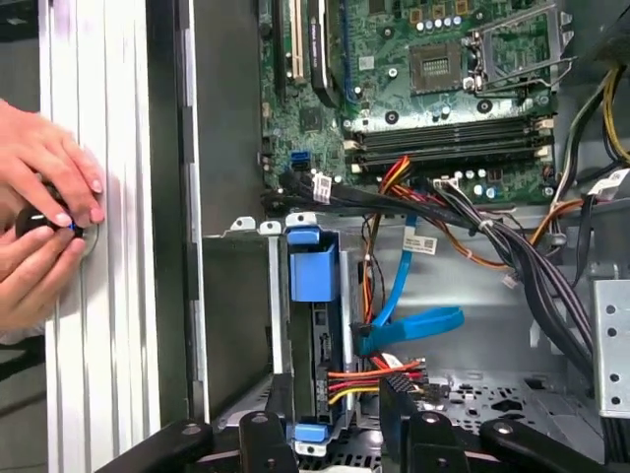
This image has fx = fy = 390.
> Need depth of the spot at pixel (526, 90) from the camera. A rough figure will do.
about 12 in
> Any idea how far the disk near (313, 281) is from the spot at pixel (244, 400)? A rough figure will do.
about 5 in
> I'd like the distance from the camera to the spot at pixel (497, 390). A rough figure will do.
about 12 in
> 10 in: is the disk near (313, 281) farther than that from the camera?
no
